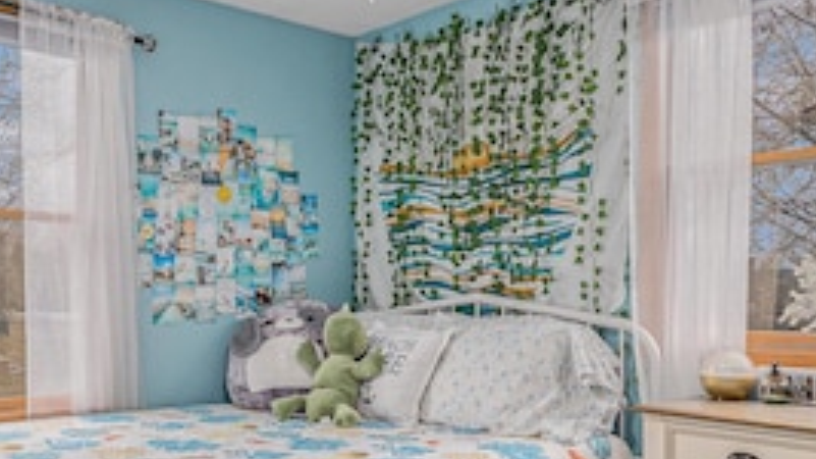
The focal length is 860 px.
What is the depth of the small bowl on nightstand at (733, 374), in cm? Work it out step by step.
Edge pixels: (699, 374), (759, 374)
Physical size ≈ 18.4 cm
Size in the image = 759 - 699 = 60 px
Distance = focal length · physical size / size in the image = 860 · 18.4 / 60 = 263.7 cm
